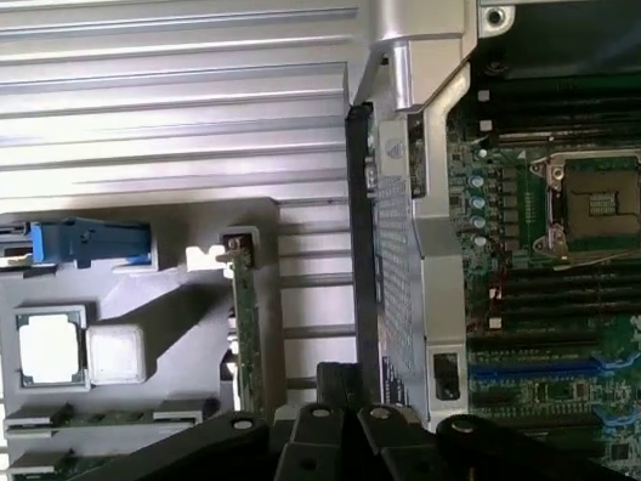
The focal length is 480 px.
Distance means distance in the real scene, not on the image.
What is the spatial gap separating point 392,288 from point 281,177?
0.448 feet

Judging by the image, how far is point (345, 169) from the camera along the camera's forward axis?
1.185ft

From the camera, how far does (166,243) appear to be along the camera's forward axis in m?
0.35

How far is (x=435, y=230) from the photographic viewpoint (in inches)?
8.09

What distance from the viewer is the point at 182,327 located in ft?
1.01

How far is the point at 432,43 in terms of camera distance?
19.6 cm

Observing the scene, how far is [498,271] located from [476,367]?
0.07 m

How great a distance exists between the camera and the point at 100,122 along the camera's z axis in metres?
0.36

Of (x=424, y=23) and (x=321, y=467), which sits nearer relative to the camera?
(x=321, y=467)

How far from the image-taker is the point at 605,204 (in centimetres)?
34.7

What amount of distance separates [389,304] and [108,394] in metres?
0.23

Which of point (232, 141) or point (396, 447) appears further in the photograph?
point (232, 141)

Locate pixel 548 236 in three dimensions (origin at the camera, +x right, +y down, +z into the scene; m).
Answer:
(0.162, -0.003, 0.345)

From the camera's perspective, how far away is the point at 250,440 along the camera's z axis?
0.10 meters

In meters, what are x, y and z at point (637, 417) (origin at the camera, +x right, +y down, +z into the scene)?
(0.232, 0.129, 0.355)

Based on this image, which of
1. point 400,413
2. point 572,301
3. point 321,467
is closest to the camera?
point 321,467

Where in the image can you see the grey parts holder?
(177, 343)
